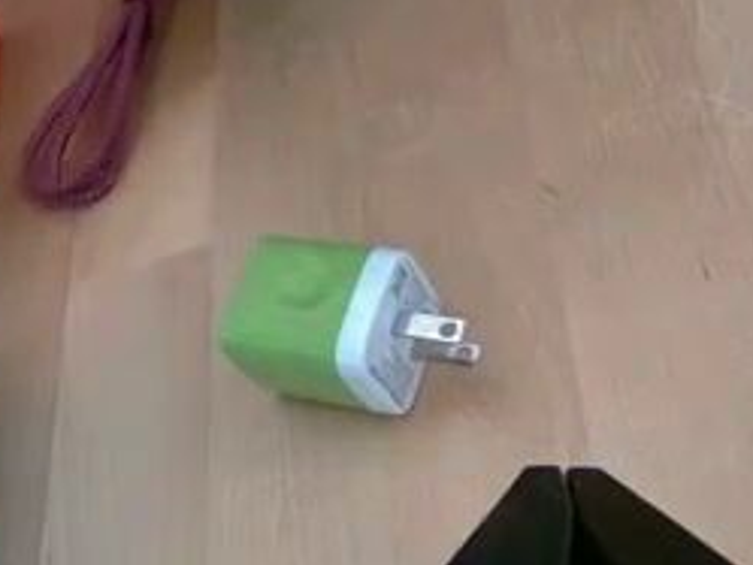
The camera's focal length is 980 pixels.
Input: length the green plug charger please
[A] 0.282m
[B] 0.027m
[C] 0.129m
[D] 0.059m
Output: D
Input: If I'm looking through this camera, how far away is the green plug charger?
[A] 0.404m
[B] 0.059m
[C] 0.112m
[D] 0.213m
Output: D
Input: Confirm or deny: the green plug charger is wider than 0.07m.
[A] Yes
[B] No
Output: B
